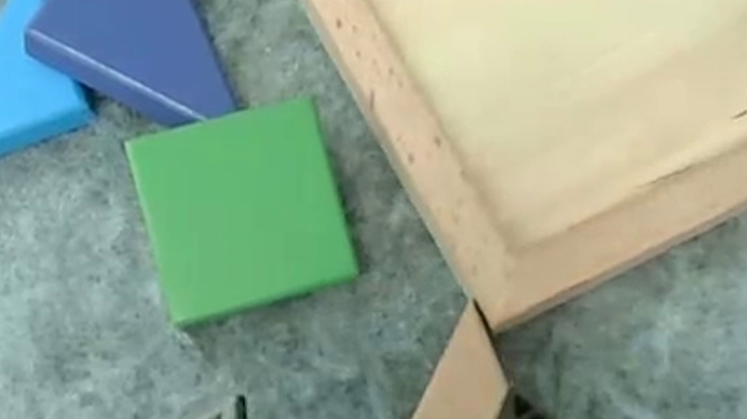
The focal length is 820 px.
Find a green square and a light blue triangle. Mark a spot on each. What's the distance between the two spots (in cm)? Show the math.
Green square: pixel (242, 211), depth ≈ 13.1 cm
Light blue triangle: pixel (0, 86), depth ≈ 14.8 cm
Difference across the image ≈ 5.1 cm
Depth difference = 14.8 − 13.1 = 1.7 cm
Distance = √(difference across the image² + depth difference²) = √(5.1² + 1.7²) = 5.4 cm
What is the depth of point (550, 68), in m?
0.149
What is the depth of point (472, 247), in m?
0.143
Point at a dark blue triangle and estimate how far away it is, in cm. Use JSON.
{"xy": [129, 22], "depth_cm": 14.5}
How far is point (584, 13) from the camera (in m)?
0.150
